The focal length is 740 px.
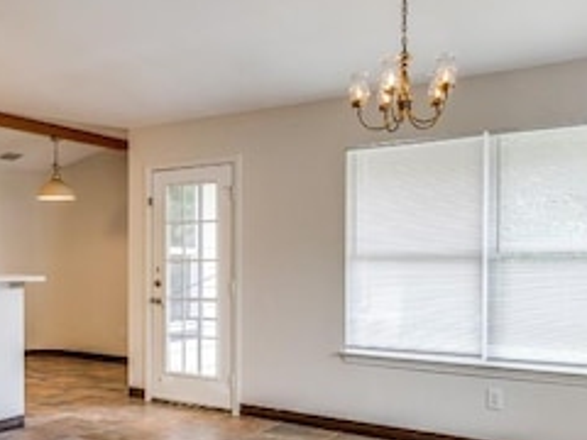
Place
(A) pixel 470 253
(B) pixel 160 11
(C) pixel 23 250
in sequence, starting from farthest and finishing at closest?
1. (C) pixel 23 250
2. (A) pixel 470 253
3. (B) pixel 160 11

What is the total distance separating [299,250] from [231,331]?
875mm

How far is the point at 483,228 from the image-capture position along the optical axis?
5.16 m

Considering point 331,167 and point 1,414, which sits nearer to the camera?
point 1,414

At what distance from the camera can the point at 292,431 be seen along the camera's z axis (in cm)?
537

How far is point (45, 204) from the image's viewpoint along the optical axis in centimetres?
920

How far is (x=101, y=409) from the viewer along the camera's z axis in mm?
5801

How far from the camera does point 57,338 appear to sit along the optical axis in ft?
29.8

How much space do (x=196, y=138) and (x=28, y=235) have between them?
3858 millimetres

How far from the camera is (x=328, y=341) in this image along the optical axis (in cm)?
561

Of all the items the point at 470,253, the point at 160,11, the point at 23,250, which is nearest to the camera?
the point at 160,11

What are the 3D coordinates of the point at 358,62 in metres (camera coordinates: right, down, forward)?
(0.34, -0.95, 4.99)

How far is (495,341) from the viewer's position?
16.8 ft

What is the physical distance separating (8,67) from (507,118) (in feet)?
10.7

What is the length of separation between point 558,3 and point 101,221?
5979 mm

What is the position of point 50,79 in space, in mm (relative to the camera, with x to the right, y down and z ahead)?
(-1778, -1037, 5295)

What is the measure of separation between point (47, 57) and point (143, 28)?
0.81 metres

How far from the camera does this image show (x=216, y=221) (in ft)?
20.0

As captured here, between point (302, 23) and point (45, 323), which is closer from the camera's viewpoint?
point (302, 23)

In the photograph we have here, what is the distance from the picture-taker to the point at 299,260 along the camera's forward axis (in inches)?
227

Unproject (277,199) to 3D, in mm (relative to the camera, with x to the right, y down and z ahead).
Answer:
(-160, -145, 5867)

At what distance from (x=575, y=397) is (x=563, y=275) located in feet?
2.40
